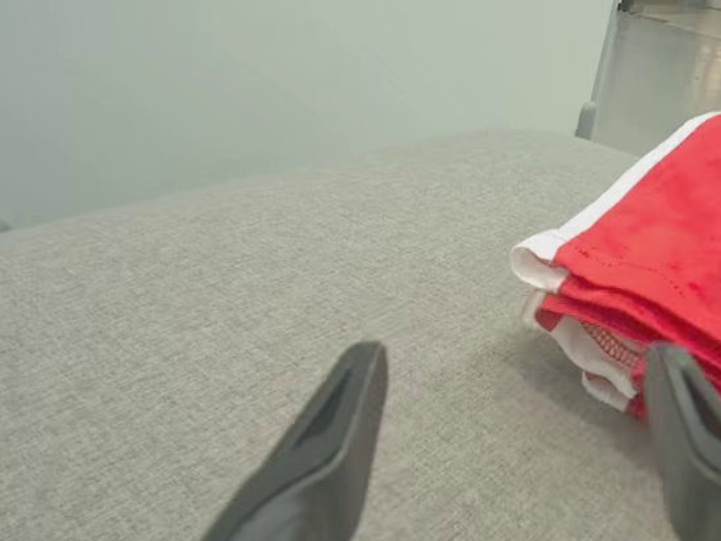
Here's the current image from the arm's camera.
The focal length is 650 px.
Could you estimate how far the surface at (341, 385) is from the camera? The surface at (341, 385) sits about 96 mm away.
how much further back is the surface at (212, 30) compared to the surface at (670, 363) 587 mm more distance.
Depth reading at the surface at (288, 124)? I'd say 772 mm.
Could you estimate how far the surface at (66, 102) is from the camera? It's about 619 mm away.
How far back from the lens is the surface at (545, 66)? 1040 mm from the camera.
